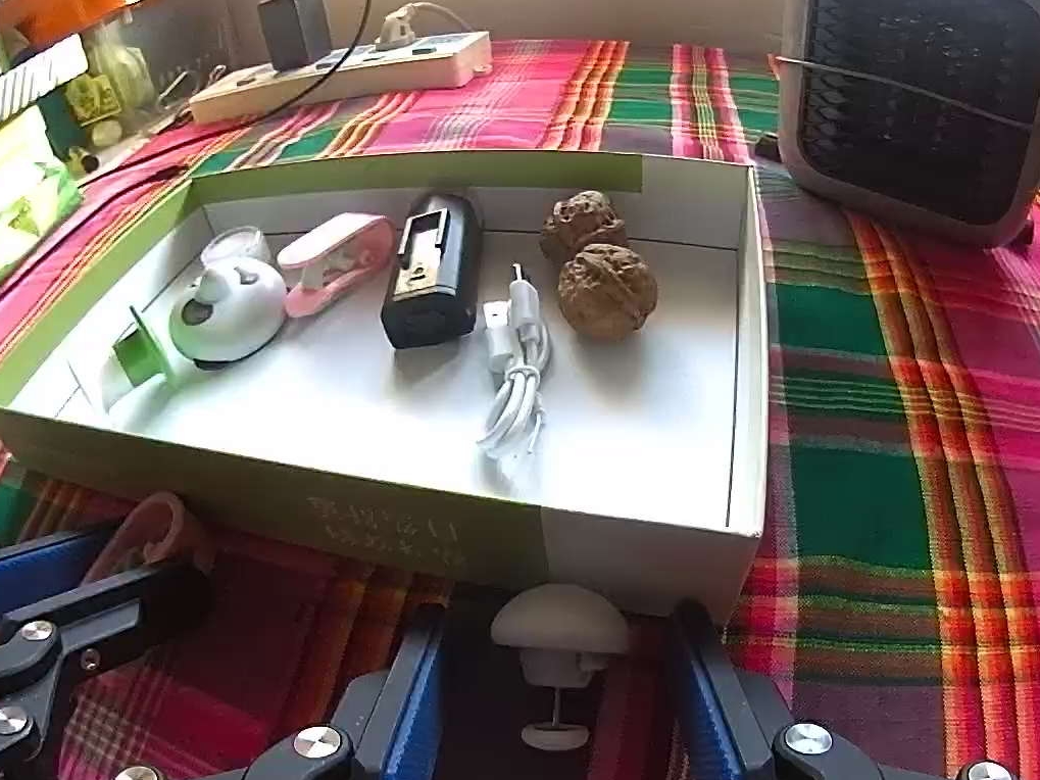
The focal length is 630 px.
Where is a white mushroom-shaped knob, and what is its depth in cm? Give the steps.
Location: (567, 633)
Opposite edges: (524, 677), (628, 645)
Size in pixels = √((628 - 524)² + (677 - 645)²) = 109 px
True size ≈ 2.0 cm
Depth = focal length × true size / size in pixels = 630 × 2.0 / 109 = 11.6 cm
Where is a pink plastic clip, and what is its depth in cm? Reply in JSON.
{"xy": [352, 246], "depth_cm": 20.3}
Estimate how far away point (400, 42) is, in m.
0.382
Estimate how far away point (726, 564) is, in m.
0.106
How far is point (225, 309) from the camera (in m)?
0.186
